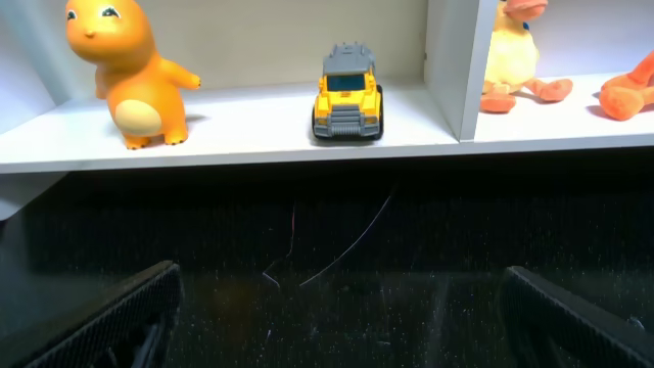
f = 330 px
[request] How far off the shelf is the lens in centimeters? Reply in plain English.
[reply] The camera is at 14.0 cm.
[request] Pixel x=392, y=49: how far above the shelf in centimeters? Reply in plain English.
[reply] Its height is 3.4 cm.
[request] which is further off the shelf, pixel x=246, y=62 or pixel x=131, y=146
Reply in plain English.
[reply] It's pixel x=246, y=62.
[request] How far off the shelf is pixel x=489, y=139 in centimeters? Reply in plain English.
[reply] It's 0.0 cm up.
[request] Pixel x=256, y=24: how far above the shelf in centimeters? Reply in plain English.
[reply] It's 7.8 cm up.
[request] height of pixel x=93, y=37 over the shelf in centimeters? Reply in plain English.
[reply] Its height is 10.9 cm.
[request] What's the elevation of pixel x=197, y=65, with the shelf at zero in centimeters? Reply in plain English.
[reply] Its height is 3.4 cm.
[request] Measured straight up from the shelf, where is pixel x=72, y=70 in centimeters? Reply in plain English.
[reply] Its height is 4.2 cm.
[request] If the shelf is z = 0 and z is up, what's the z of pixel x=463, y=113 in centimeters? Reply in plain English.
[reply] It's 2.4 cm up.
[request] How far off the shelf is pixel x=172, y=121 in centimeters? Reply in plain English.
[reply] It's 2.4 cm up.
